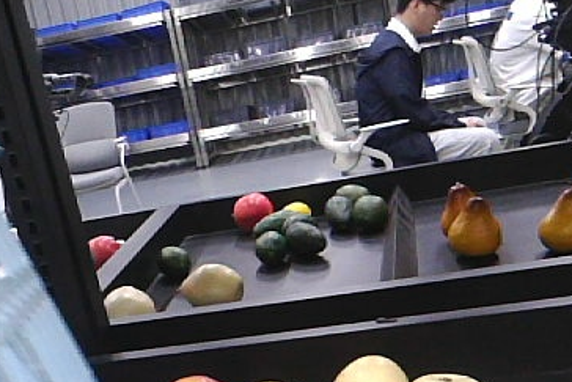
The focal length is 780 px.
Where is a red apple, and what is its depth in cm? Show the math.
Location: (253, 208)
Opposite edges: (236, 223), (264, 196)
Apparent span = √((264 − 236)² + (223 − 196)²) = 39 px
Actual span ≈ 7.9 cm
Distance from the camera = focal length × actual span / apparent span = 780 × 7.9 / 39 = 158.0 cm
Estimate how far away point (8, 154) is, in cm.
82.4
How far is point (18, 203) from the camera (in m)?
0.842
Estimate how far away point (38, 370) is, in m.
0.389
